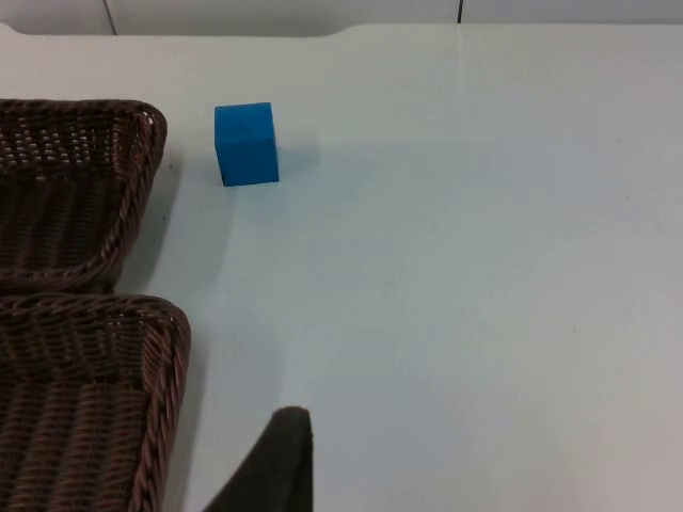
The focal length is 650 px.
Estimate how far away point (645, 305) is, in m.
0.473
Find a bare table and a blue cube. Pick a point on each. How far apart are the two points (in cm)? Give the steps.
Bare table: at (480, 268), depth ≈ 50.1 cm
Blue cube: at (247, 144), depth ≈ 53.9 cm
Gap across the image ≈ 21.2 cm
Depth gap = 53.9 − 50.1 = 3.8 cm
Straight-line distance = √(gap across the image² + depth gap²) = √(21.2² + 3.8²) = 21.5 cm
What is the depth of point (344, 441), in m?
0.412
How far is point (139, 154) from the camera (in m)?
0.508
